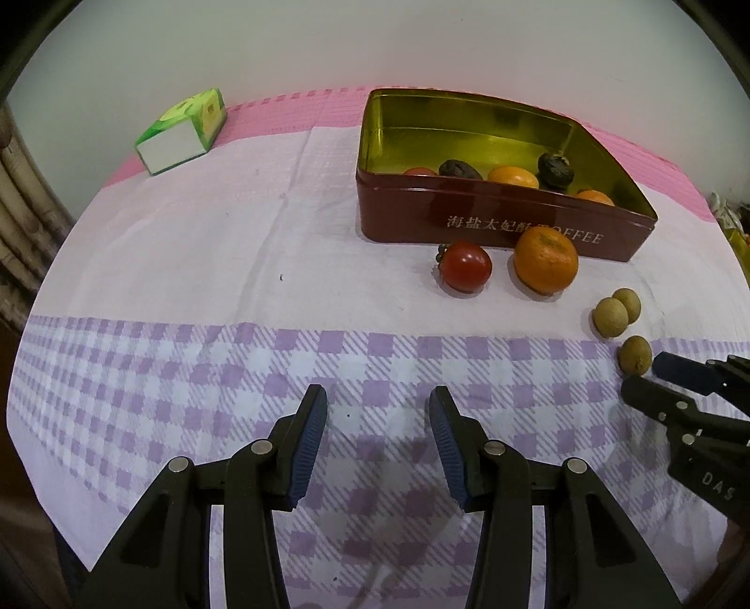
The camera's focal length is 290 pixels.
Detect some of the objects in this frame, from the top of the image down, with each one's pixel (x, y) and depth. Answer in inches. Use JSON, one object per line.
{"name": "brown metal box", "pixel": [402, 129], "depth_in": 10.2}
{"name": "green tissue pack", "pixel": [189, 129], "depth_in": 9.4}
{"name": "dark wrinkled fruit", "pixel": [452, 167], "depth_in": 6.6}
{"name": "dark wrinkled fruit", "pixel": [555, 171], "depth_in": 7.8}
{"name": "orange tangerine", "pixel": [508, 174], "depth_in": 6.8}
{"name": "orange tangerine", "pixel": [593, 195], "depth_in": 6.2}
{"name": "orange tangerine", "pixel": [545, 259], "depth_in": 5.4}
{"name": "red cherry tomato", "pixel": [464, 266], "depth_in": 5.7}

